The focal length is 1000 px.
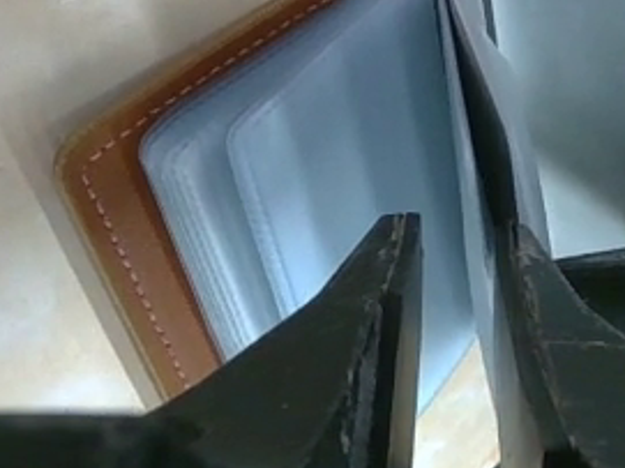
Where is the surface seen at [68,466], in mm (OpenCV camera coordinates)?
(-8, 7, 35)

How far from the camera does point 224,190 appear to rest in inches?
6.17

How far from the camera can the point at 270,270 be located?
16.8 centimetres

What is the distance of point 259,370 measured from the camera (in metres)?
0.092

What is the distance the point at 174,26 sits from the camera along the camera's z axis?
157mm

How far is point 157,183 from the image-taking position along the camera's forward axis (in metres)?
0.152

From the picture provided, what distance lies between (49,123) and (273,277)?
0.043 metres

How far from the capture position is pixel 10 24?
0.141 meters

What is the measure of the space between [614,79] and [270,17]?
0.066 metres

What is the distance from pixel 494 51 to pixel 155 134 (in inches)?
2.56

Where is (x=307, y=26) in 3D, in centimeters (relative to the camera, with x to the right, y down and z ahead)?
(-0.1, -3.5, 16.6)

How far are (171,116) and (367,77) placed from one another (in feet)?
0.116

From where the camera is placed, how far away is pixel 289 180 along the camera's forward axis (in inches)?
6.48

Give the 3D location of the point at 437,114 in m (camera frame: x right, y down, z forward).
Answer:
(0.024, -0.023, 0.186)

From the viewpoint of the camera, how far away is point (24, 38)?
143 mm

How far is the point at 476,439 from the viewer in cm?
27.0

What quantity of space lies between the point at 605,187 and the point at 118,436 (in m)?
0.175
